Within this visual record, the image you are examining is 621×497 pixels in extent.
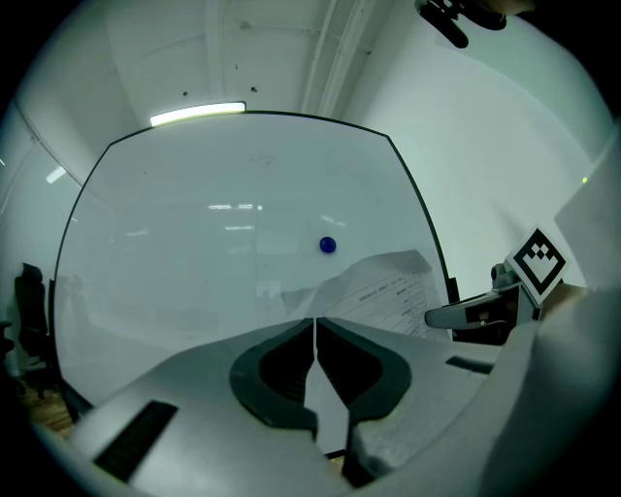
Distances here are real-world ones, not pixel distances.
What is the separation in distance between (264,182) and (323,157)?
0.498 feet

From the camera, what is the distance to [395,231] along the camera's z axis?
0.27m

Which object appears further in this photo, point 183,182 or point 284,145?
point 284,145

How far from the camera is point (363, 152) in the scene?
1.129 ft

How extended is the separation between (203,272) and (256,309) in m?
0.09

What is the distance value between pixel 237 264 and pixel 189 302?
8.9cm

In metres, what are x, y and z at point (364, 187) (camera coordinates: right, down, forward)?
(0.116, -0.130, 0.296)

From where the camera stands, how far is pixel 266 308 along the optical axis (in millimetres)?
184

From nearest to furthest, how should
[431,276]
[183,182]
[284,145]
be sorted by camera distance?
[183,182], [431,276], [284,145]

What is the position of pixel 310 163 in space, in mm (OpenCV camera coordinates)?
(0, -180, 288)

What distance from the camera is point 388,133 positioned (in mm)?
1054

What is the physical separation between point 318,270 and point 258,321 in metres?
0.11

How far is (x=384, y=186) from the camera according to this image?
0.31 m

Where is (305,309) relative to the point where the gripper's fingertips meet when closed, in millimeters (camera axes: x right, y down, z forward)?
(-16, 32, 84)

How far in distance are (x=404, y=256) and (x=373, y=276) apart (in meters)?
0.09

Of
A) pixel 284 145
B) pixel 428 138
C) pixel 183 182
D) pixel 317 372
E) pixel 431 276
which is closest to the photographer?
pixel 317 372

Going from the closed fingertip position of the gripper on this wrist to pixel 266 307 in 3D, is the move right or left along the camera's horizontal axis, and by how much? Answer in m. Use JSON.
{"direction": "left", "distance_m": 0.068}

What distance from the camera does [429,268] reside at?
0.866 ft

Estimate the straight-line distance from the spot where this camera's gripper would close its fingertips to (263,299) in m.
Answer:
0.11

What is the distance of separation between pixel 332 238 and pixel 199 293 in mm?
217

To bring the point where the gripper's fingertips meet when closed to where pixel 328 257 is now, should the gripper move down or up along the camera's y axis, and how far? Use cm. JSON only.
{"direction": "up", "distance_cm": 3.7}

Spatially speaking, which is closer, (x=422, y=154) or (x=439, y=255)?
(x=439, y=255)

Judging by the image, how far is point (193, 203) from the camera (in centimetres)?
21.0

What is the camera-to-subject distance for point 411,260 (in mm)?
260

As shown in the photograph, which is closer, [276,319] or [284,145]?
[276,319]

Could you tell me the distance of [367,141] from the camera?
0.37 meters

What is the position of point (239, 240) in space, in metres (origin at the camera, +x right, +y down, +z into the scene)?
(-0.108, -0.011, 0.207)
